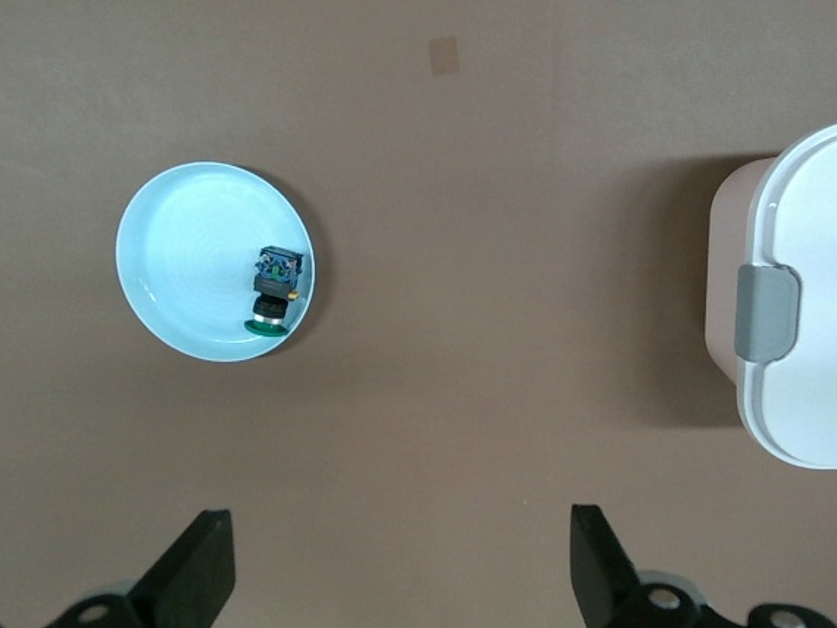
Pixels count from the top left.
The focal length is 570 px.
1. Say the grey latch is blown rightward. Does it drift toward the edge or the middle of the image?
the edge
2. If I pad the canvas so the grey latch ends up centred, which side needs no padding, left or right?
left
